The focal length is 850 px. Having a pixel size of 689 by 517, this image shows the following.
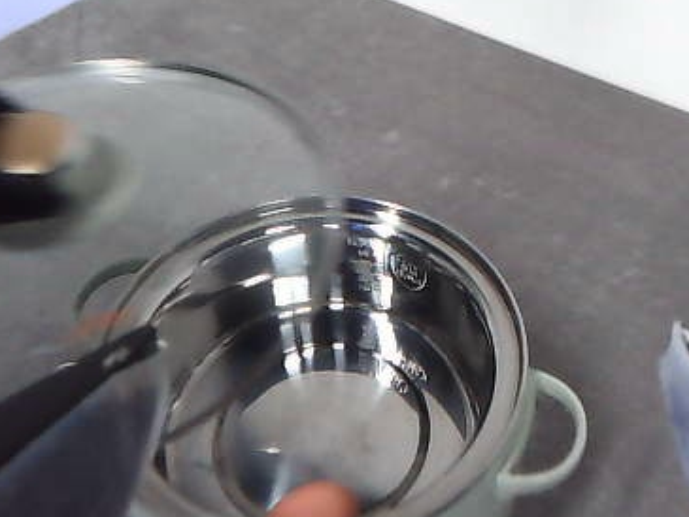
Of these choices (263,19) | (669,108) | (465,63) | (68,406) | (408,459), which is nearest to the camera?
(68,406)

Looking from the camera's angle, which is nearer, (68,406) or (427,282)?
(68,406)

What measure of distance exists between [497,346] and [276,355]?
17.4 cm

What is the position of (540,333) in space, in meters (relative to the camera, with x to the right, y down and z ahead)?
(0.150, 0.057, 0.649)

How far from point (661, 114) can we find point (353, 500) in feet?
1.72

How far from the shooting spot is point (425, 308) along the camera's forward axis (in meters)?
0.55

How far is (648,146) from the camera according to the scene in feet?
2.57

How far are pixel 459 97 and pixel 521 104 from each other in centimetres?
6.3

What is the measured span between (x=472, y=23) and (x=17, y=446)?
891 millimetres

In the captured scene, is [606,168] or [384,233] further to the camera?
[606,168]

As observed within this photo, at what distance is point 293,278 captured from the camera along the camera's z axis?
575mm

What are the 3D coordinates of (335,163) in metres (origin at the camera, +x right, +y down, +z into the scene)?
(-0.009, -0.088, 0.781)

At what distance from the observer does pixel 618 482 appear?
0.57m

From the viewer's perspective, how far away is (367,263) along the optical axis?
55.2 cm

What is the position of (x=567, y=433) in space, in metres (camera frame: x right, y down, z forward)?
(0.154, 0.120, 0.590)

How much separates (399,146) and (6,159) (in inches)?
19.51

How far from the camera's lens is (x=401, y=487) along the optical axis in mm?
539

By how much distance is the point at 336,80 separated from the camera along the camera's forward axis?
0.87 metres

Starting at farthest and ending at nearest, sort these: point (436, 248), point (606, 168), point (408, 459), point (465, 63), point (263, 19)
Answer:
point (263, 19) > point (465, 63) > point (606, 168) > point (408, 459) > point (436, 248)

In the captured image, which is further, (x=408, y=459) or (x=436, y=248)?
(x=408, y=459)

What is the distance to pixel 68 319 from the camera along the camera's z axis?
67.4 centimetres

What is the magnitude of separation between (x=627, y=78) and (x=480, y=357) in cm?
46.1

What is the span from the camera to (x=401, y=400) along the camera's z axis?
579 millimetres
